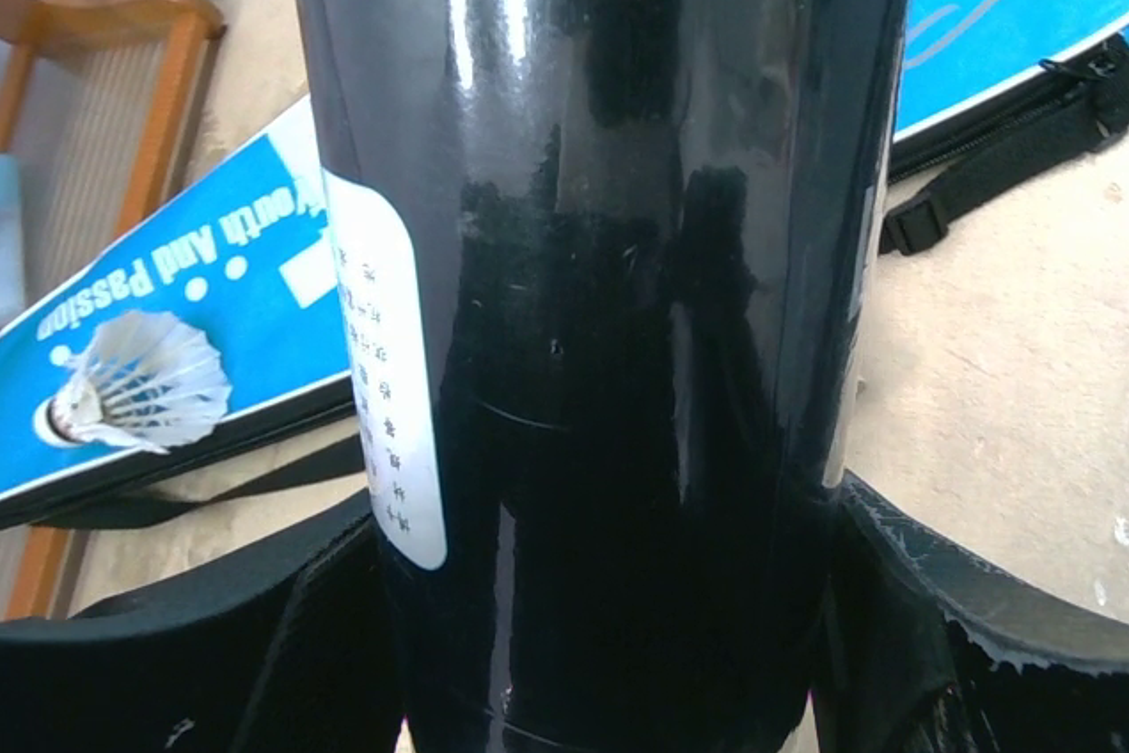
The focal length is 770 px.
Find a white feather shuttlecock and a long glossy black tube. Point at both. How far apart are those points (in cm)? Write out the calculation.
White feather shuttlecock: pixel (144, 396), depth: about 34.7 cm
Long glossy black tube: pixel (604, 73), depth: about 6.0 cm
Offset across the image: about 24.2 cm
Depth offset = 34.7 - 6.0 = 28.7 cm
Distance = sqrt(offset across the image^2 + depth offset^2) = sqrt(24.2^2 + 28.7^2) = 37.5 cm
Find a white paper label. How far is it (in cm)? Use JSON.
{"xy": [368, 233], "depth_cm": 7.1}
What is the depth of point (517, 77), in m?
0.060
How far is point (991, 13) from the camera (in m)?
0.280
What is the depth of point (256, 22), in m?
0.465
